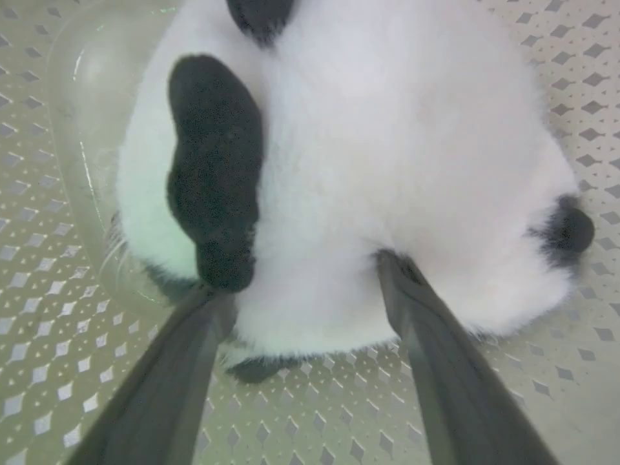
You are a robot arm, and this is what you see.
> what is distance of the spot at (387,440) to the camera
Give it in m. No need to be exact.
Roughly 0.13 meters from the viewpoint.
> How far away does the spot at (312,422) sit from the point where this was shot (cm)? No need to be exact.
Estimated at 14 centimeters.
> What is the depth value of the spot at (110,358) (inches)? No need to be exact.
Roughly 6 inches.
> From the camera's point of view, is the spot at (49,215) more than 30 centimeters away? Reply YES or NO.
NO
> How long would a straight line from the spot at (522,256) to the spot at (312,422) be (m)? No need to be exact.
They're about 0.12 meters apart.
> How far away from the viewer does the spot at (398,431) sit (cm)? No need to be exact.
Estimated at 14 centimeters.
